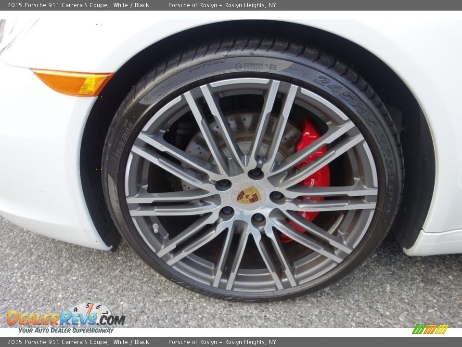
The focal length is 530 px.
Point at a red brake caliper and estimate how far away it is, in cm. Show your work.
Location: (315, 177)
Edge pixels: (304, 232), (312, 123)
Span in the image = √((312 − 304)² + (232 − 123)²) = 109 px
Physical span ≈ 26.9 cm
Depth = focal length × physical span / span in the image = 530 × 26.9 / 109 = 130.8 cm
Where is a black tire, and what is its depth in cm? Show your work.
Location: (261, 66)
Edge pixels: (109, 129), (398, 143)
Span in the image = √((398 − 109)² + (143 − 129)²) = 289 px
Physical span ≈ 61.8 cm
Depth = focal length × physical span / span in the image = 530 × 61.8 / 289 = 113.3 cm
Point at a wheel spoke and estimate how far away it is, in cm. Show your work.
Location: (327, 205)
Edge pixels: (281, 206), (375, 204)
Span in the image = √((375 − 281)² + (206 − 204)²) = 94 px
Physical span ≈ 21.9 cm
Depth = focal length × physical span / span in the image = 530 × 21.9 / 94 = 123.5 cm
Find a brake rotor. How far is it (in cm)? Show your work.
Location: (244, 138)
Edge pixels: (185, 150), (298, 129)
Span in the image = √((298 − 185)² + (150 − 129)²) = 115 px
Physical span ≈ 27.3 cm
Depth = focal length × physical span / span in the image = 530 × 27.3 / 115 = 125.8 cm
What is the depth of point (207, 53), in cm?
112.2
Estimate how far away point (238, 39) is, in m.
1.14
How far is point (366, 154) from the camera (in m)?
1.17
